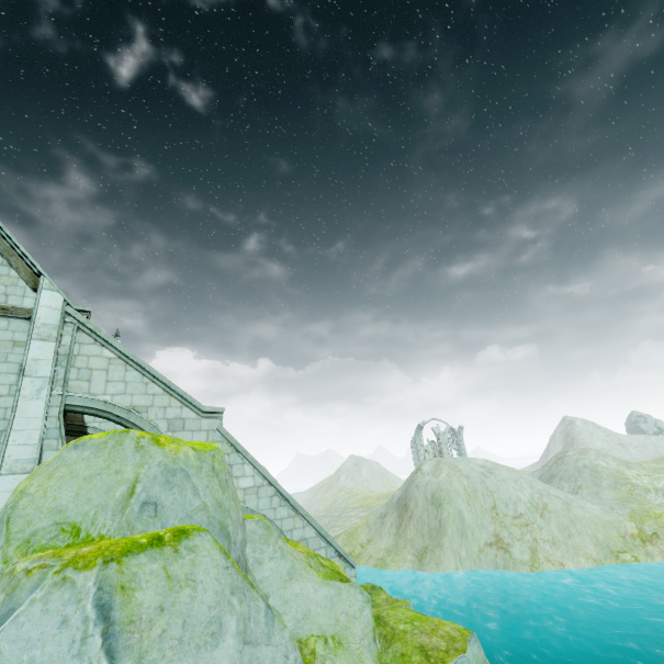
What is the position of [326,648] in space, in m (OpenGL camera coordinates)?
(-0.13, -7.34, -8.03)

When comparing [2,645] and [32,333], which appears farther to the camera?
[32,333]

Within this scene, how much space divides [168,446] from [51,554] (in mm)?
2253

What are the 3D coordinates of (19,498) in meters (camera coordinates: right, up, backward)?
(-4.30, -2.30, -4.74)

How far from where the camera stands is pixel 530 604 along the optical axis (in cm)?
2507

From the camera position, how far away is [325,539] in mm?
12501

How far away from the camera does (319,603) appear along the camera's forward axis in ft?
28.9

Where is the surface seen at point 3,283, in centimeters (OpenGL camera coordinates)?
(-937, 135, -992)

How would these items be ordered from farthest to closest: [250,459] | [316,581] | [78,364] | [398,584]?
1. [398,584]
2. [250,459]
3. [78,364]
4. [316,581]

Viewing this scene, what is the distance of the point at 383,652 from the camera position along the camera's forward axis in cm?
882

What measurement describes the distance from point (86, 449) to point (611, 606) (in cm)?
3316

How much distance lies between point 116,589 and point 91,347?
362 inches

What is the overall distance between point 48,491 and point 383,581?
1290 inches

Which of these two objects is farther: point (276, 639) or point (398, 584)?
point (398, 584)

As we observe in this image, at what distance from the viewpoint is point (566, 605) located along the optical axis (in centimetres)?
2404

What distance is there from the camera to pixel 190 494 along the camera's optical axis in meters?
5.24

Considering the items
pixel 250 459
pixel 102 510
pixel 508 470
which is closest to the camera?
pixel 102 510

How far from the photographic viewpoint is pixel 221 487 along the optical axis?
19.3 feet

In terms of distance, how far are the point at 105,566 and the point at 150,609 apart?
0.59 meters

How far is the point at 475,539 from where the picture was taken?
29912 mm

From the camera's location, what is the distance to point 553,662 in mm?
21066

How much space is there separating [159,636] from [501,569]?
109ft

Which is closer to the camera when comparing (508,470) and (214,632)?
(214,632)
